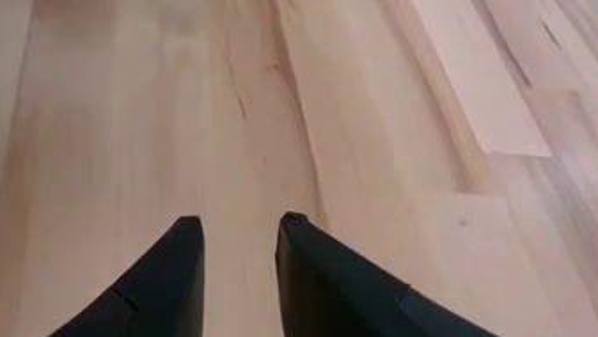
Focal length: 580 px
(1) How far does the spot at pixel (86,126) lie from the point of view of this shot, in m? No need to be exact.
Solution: 0.25 m
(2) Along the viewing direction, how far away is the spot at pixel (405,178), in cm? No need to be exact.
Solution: 29 cm
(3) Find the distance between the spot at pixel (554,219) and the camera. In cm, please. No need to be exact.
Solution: 30 cm
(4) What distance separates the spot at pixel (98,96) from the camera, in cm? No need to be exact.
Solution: 26 cm
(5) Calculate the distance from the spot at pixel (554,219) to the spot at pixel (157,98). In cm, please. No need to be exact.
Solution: 20 cm
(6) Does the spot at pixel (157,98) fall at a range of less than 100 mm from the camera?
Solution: no
